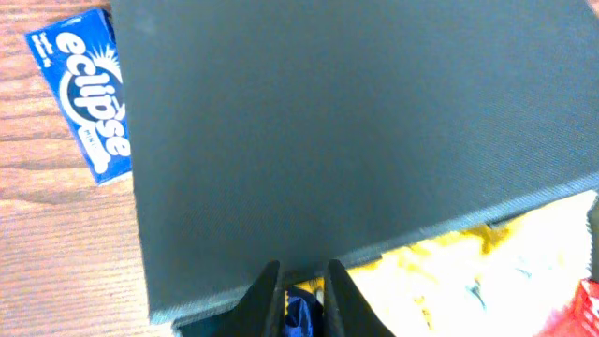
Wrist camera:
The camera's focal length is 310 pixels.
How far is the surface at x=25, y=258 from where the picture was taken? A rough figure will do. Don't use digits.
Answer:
seventeen centimetres
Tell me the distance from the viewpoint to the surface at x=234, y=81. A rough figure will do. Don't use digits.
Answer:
twelve centimetres
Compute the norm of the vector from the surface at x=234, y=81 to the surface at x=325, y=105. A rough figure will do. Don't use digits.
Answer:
four centimetres
